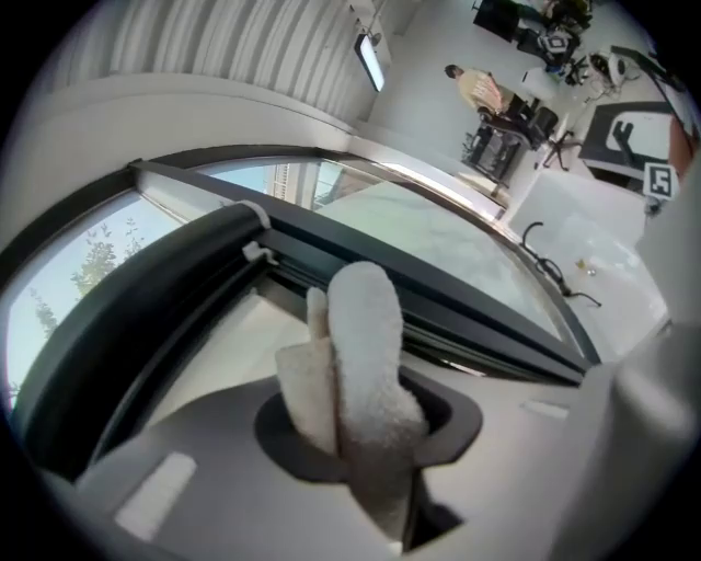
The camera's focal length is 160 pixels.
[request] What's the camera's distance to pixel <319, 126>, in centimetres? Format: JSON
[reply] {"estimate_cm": 132.4}
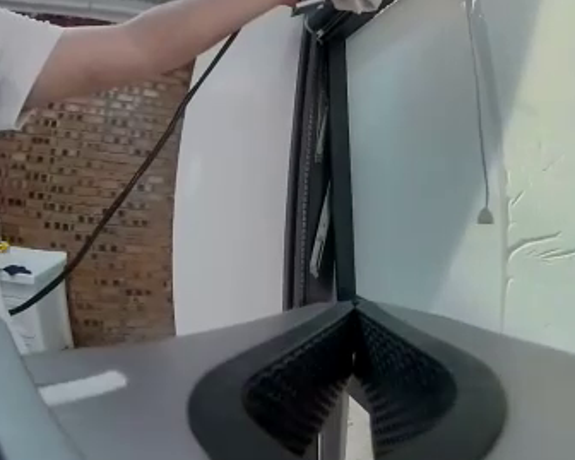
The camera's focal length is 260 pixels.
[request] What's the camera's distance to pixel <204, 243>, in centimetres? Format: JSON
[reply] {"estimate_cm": 61.7}
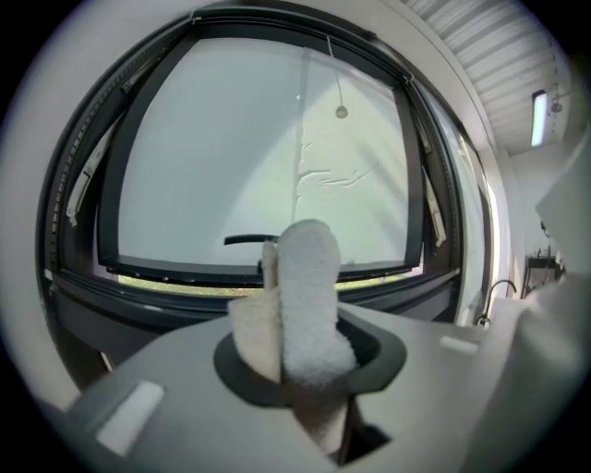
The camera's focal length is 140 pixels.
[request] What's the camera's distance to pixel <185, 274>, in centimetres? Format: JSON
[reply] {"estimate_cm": 17.7}
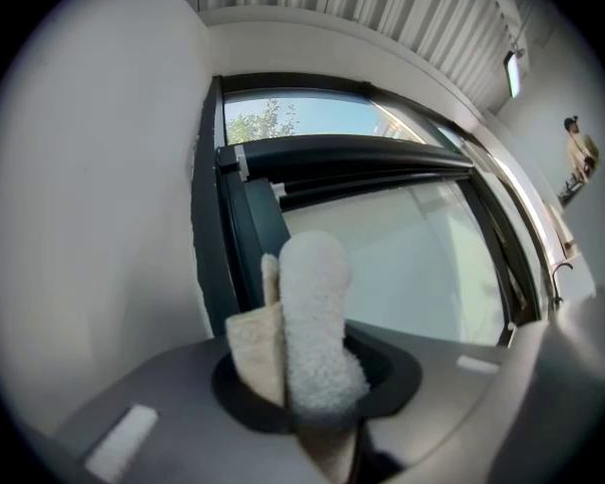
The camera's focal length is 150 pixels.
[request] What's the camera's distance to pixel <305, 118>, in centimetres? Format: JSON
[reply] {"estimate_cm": 44.8}
